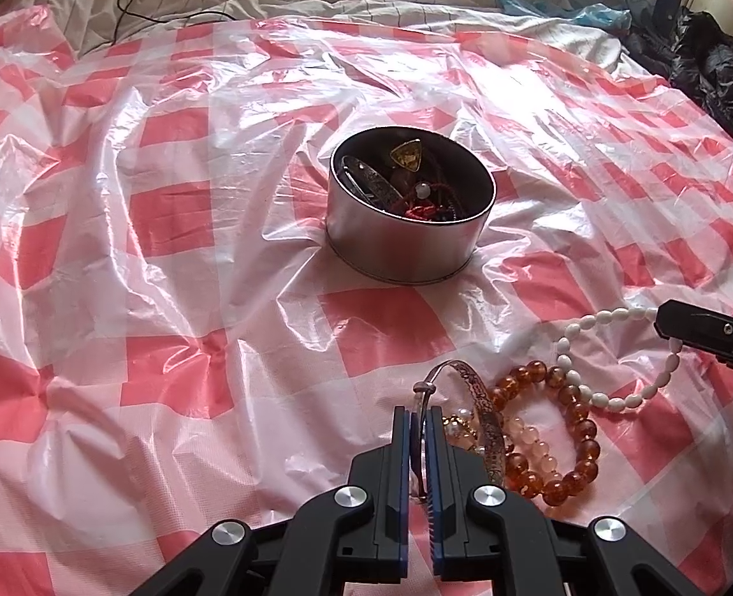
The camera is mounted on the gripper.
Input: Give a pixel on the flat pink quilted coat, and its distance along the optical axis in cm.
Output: No flat pink quilted coat in view.
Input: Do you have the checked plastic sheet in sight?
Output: Yes.
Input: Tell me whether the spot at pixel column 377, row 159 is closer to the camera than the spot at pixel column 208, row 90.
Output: Yes.
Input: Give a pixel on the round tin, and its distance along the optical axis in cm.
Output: column 407, row 237, 19.6 centimetres
